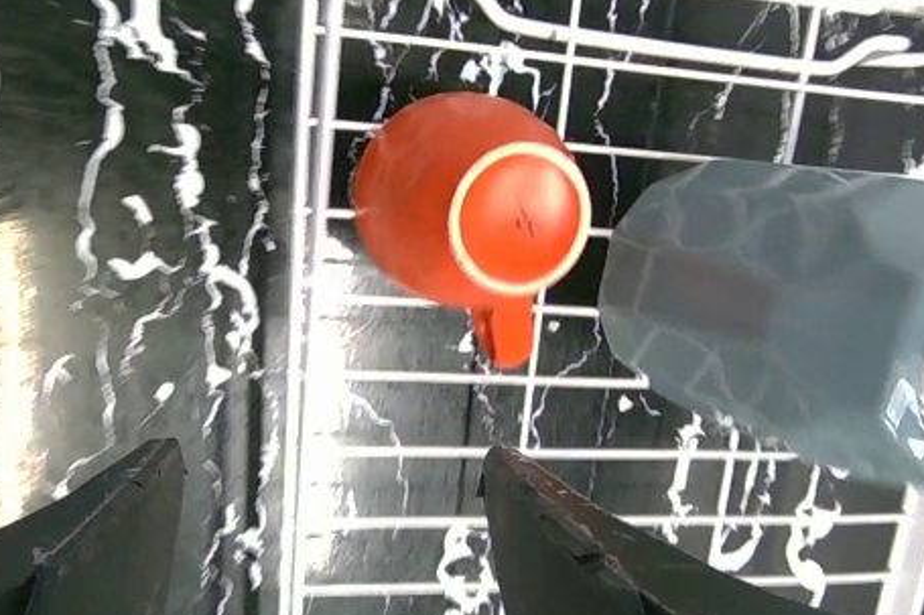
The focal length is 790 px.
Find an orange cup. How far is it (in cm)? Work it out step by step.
Pixel: (472, 199)
Endpoints: (413, 293), (550, 127)
Size in the image = sqrt((550 - 413)^2 + (293 - 127)^2) = 215 px
Physical size: about 5.8 cm
Distance = focal length * physical size / size in the image = 790 * 5.8 / 215 = 21.3 cm
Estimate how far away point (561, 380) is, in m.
0.326
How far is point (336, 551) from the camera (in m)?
0.328
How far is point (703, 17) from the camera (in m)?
0.297
